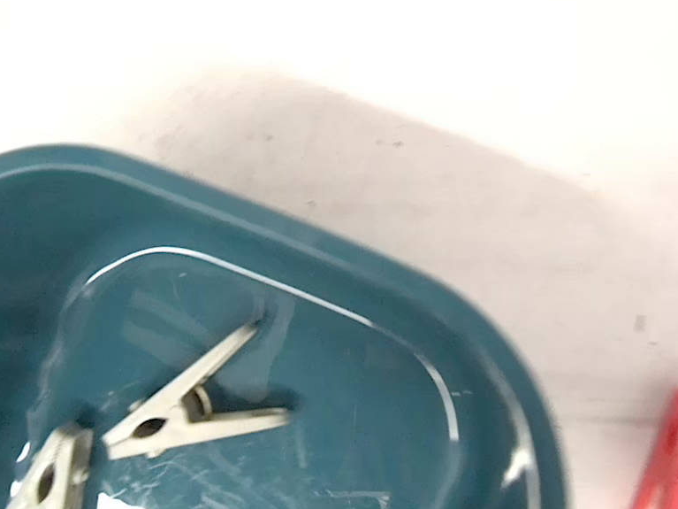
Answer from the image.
For this image, determine the depth of the loose red pin near (673, 501). Round it.

roughly 16 cm

Give me the depth of point (210, 150). Round it.

roughly 20 cm

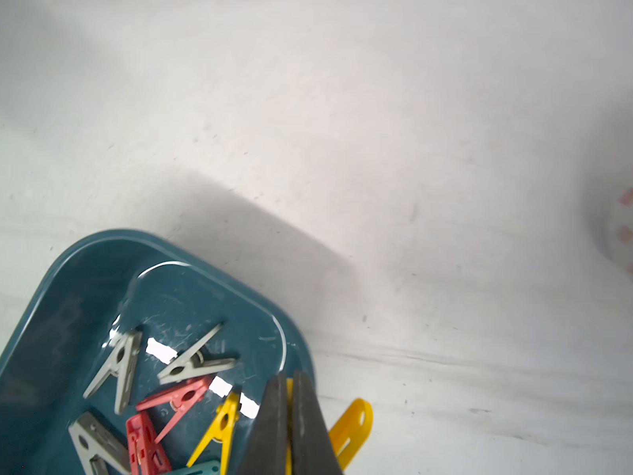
For this image, determine the depth of the storage box near (43, 287). Round it.

roughly 13 cm

Give me the depth of the yellow clothespin near (362, 406). Round it.

roughly 11 cm

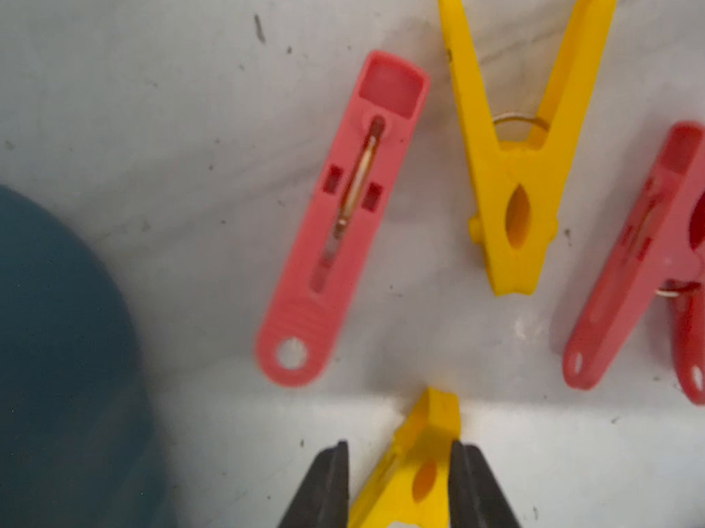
For this image, determine the depth of point (125, 343). Round it.

roughly 11 cm

Give me the depth of the yellow clothespin near (524, 138). Round it.

roughly 9 cm

